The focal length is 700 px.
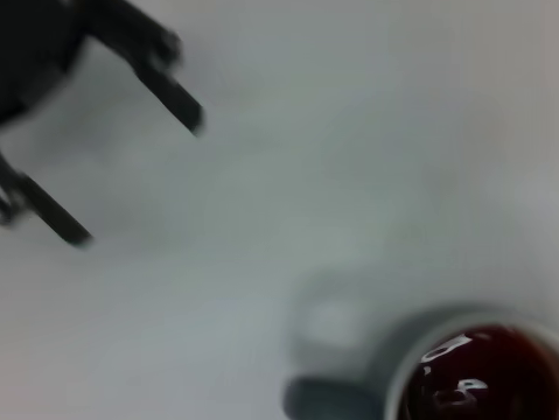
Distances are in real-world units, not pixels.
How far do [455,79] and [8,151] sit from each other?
22.6cm

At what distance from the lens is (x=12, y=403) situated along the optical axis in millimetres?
339

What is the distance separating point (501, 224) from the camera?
1.108ft

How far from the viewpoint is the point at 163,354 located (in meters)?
0.338

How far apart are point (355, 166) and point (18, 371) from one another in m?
0.189

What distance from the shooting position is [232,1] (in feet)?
1.198

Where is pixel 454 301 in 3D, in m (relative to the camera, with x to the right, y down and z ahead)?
(0.083, 0.043, 0.333)

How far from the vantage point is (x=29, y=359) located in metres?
0.342

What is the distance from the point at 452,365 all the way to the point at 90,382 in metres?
0.168

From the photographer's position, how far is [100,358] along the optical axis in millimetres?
340

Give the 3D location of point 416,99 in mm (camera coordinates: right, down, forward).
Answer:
(68, -55, 351)

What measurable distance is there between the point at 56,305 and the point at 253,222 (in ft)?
0.338

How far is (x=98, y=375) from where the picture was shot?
0.338m

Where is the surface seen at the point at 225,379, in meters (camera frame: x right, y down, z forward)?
(-0.025, 0.080, 0.334)

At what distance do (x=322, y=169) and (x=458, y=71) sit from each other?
0.083 meters

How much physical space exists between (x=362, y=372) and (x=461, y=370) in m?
0.047

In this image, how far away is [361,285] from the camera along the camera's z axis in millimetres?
337

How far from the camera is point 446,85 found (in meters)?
0.351
